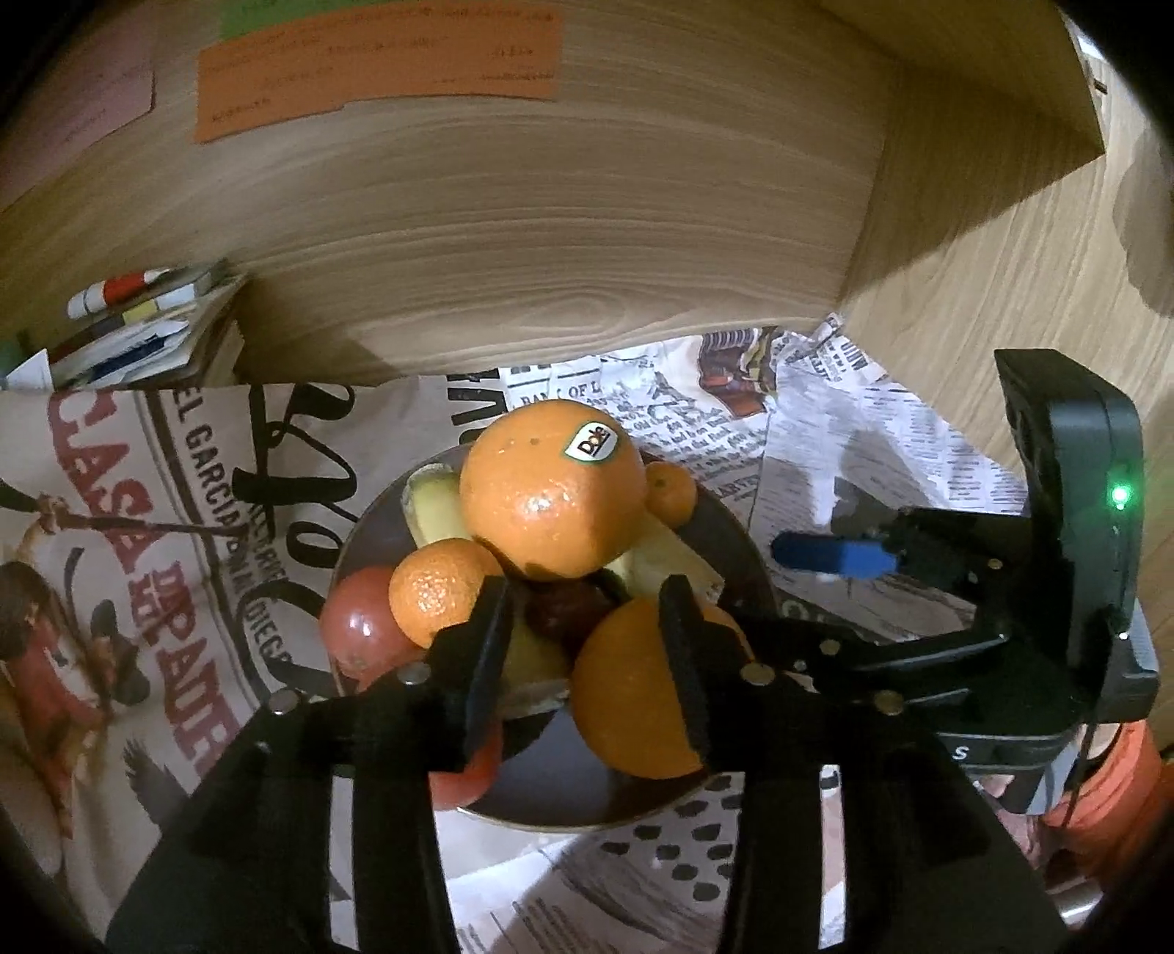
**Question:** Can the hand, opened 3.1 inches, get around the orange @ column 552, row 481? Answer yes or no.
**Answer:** yes

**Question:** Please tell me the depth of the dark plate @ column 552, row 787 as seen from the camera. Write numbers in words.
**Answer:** five inches

